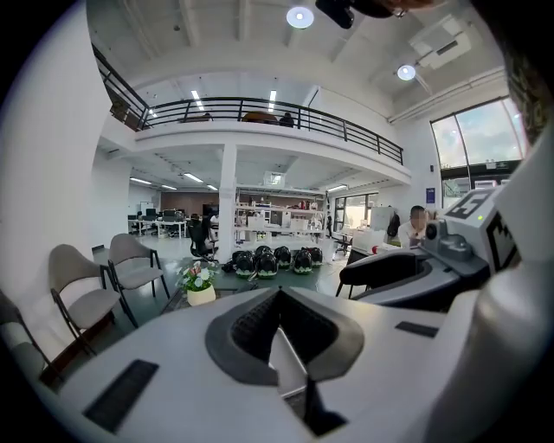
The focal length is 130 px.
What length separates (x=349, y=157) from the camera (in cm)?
261.3

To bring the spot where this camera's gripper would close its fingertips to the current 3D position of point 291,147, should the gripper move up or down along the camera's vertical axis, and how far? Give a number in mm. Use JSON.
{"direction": "up", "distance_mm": 1548}

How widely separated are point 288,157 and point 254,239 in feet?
7.653

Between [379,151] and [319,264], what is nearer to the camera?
[319,264]

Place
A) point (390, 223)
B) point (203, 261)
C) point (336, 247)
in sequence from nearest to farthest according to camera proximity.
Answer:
point (203, 261) → point (390, 223) → point (336, 247)

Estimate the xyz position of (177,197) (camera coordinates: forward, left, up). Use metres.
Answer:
(5.601, 5.077, 1.262)

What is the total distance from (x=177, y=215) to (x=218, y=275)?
15.042ft

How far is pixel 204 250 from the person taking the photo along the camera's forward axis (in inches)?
99.77

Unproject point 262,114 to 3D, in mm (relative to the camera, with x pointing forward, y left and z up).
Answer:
(2492, 340, 2489)

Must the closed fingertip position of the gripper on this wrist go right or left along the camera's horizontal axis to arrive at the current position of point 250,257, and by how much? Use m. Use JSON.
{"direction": "left", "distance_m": 0.421}

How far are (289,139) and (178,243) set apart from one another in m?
4.730

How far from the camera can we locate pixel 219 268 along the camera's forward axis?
2194 mm

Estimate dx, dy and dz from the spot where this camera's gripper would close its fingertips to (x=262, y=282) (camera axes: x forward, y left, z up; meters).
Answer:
(1.796, 0.236, -0.874)

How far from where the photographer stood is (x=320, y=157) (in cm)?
259.3

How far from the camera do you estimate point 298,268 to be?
7.237 ft

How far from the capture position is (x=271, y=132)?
222.4 centimetres

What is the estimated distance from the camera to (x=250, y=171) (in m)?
4.527

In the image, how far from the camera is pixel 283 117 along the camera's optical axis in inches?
97.56

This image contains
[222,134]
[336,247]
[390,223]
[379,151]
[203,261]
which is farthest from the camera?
[336,247]

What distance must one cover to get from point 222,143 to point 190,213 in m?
4.997

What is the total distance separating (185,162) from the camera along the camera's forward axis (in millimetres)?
3447

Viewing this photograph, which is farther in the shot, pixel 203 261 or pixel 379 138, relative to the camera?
pixel 379 138

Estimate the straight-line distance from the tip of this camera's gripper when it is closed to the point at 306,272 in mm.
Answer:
2300

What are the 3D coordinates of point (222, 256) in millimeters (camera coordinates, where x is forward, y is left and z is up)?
(2345, 1041, -650)

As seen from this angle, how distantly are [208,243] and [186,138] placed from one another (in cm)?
224.0

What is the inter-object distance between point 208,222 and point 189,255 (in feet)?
3.884
